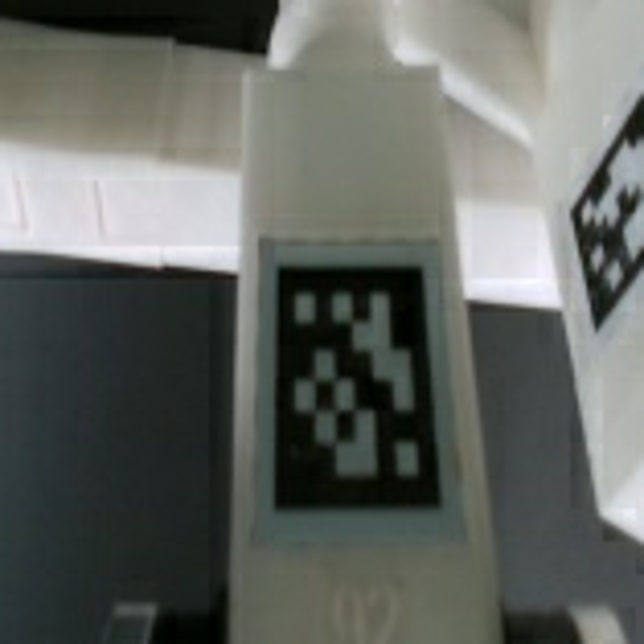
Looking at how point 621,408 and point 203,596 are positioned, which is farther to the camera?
point 203,596

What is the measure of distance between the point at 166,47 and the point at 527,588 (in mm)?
214

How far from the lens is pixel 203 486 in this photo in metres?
0.272

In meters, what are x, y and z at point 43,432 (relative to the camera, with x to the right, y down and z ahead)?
(-0.110, 0.025, 0.256)

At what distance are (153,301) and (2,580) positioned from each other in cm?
13.8

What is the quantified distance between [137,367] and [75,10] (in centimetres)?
8.6

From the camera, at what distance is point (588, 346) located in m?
0.127

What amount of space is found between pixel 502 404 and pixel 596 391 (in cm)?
12.5

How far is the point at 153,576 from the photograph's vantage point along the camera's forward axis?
30.2cm

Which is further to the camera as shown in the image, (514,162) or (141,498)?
(141,498)

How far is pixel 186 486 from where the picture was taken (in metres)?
0.272

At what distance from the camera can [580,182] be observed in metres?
0.137

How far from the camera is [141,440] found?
0.259 meters

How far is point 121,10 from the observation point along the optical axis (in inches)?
6.95

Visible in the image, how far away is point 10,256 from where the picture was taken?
21.6cm

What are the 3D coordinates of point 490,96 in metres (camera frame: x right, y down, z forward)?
(0.040, -0.030, 0.154)

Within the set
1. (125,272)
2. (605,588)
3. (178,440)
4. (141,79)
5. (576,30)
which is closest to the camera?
(576,30)

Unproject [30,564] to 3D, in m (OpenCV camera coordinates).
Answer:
(-0.133, 0.062, 0.296)

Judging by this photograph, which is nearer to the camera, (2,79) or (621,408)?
(621,408)

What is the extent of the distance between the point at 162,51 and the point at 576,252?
11.1 centimetres

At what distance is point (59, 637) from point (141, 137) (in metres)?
0.216

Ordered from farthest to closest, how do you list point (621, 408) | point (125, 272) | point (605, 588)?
point (605, 588) > point (125, 272) > point (621, 408)

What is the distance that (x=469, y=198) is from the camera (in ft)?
0.552
